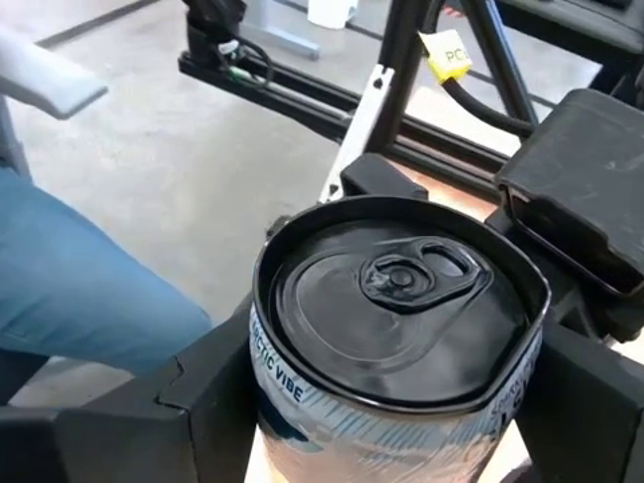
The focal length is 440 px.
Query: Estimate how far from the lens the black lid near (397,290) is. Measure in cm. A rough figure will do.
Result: The black lid near (397,290) sits about 8 cm away.
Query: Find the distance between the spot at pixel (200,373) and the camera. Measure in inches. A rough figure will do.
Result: I'd say 3 in.
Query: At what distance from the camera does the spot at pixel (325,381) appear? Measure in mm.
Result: Approximately 70 mm.
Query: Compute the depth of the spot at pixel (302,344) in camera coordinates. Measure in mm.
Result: 76 mm from the camera.
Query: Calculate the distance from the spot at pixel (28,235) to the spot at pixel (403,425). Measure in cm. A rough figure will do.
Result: It's about 62 cm.
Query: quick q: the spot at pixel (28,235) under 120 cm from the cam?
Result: Yes
